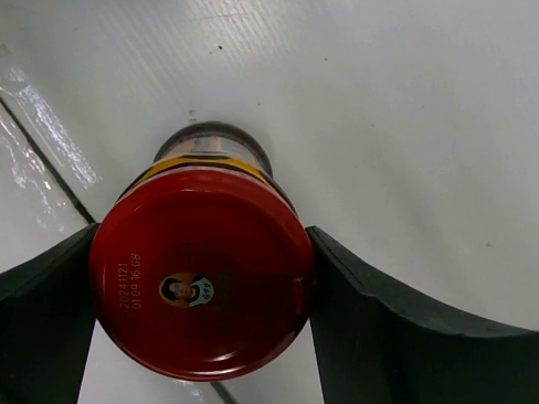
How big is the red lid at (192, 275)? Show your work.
Physical size ≈ 6.2 cm
Edge pixels: (94, 293), (312, 255)
Size in pixels = √((312 - 94)² + (293 - 255)²) = 221 px
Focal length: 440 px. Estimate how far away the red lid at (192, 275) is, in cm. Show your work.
Depth = focal length · physical size / size in pixels = 440 · 6.2 / 221 = 12.3 cm
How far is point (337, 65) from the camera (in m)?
0.236
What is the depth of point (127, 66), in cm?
23.7
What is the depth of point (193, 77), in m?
0.238
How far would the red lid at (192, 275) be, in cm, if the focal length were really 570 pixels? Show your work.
Depth = focal length · physical size / size in pixels = 570 · 6.2 / 221 = 16.0 cm
